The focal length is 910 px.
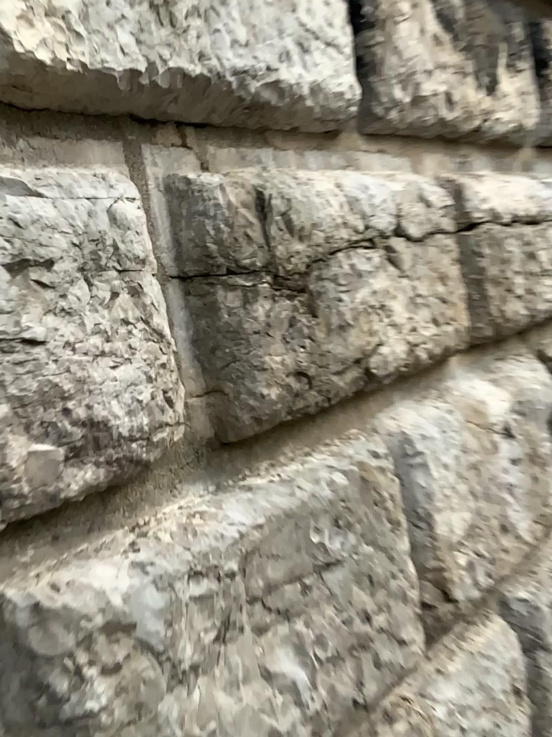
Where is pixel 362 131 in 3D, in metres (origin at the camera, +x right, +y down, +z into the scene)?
(0.16, -0.42, 1.61)

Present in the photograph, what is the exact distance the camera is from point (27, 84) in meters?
0.97

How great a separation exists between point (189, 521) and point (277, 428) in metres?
0.30

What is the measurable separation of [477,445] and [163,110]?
2.90ft

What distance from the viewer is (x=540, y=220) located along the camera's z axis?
208 centimetres

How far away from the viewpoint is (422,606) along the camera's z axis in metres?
1.58

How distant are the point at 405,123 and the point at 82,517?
993mm

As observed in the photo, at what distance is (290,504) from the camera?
46.7 inches

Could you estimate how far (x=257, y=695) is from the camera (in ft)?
3.68

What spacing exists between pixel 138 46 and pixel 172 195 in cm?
19

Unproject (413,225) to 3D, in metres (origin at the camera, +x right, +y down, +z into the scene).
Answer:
(0.24, -0.25, 1.58)

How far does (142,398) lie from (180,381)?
158mm

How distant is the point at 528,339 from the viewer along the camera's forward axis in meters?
2.19

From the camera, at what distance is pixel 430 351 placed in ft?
5.40

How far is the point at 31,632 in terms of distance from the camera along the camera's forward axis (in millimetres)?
887

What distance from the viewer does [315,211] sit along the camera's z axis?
51.7 inches

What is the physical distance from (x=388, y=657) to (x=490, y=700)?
0.40 meters

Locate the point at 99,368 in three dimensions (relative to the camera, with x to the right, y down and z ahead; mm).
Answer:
(-183, 0, 941)
